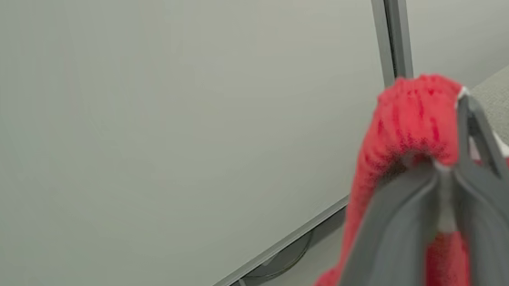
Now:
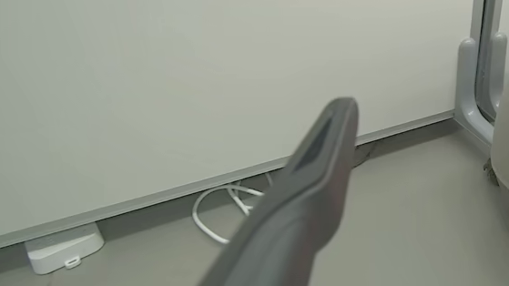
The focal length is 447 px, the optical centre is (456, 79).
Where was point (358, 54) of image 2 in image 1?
[267, 153]
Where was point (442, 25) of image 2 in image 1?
[353, 94]
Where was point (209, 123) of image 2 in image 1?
[114, 283]
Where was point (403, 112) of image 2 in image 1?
[334, 191]
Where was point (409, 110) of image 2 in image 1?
[339, 187]
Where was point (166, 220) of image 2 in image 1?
out of view
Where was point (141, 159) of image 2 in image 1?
out of view
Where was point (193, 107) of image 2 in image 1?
[89, 274]
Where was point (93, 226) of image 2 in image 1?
out of view
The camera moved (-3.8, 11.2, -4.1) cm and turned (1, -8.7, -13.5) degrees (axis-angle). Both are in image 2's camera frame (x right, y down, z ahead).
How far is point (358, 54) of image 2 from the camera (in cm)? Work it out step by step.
In image 1: (267, 153)
Lens distortion: small
Without the rotation = (267, 153) rotated by (-1, 8.7, 13.5) degrees = (330, 121)
Disparity in y = 121 - 54 = 67 px
Pixels from centre = 121 - 79 = 42 px
Depth = (focal length * move down - pixels from centre * move ahead) / disparity = (447 * 11.2 - 42 * (-4.1)) / 67 = (5006.4 - (-172.2)) / 67 = 5178.6 / 67 = 77.3 cm
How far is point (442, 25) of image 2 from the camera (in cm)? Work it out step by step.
In image 1: (353, 94)
Lens distortion: small
Without the rotation = (353, 94) rotated by (-1, 8.7, 13.5) degrees = (420, 85)
Disparity in y = 85 - 25 = 60 px
Pixels from centre = 85 - 79 = 6 px
Depth = (focal length * move down - pixels from centre * move ahead) / disparity = (447 * 11.2 - 6 * (-4.1)) / 60 = (5006.4 - (-24.6)) / 60 = 5031 / 60 = 83.8 cm
